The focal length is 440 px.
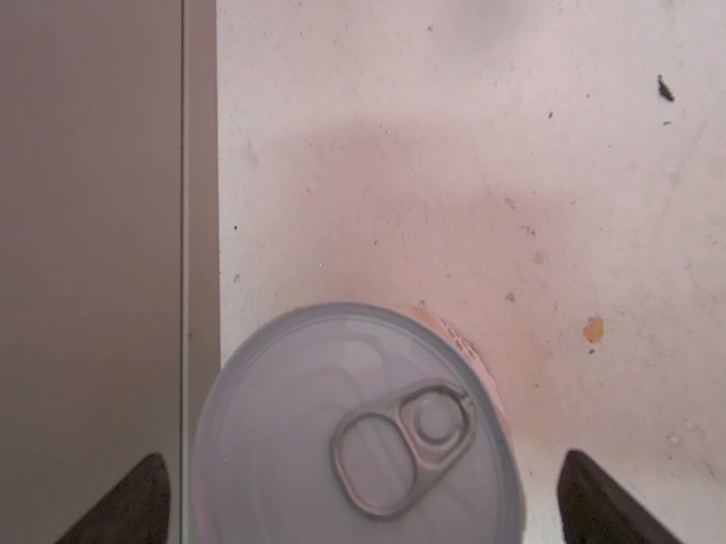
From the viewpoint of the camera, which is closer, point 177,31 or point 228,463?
point 228,463

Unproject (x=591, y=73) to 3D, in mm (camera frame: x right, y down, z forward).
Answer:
(81, -66, 152)

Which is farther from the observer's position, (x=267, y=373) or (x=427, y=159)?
(x=427, y=159)

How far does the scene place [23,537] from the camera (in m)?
0.111

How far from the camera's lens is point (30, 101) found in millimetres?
114

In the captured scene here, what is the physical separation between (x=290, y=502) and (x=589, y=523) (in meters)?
0.062

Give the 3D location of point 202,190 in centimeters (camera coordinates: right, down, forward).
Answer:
(-6.7, -3.2, 18.1)

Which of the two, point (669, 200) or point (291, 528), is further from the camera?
point (669, 200)

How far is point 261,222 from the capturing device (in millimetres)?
182

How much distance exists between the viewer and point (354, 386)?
10.4 centimetres

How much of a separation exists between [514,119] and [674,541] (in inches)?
4.91

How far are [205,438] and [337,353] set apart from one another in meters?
0.039

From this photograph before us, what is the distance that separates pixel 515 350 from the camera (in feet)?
0.502

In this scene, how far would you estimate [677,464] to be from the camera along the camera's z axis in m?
0.139

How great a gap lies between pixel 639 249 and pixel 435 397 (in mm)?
92

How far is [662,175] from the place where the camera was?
14.5 cm

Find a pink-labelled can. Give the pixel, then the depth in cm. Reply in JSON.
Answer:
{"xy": [356, 460], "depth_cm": 10.3}

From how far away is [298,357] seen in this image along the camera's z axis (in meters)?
0.107
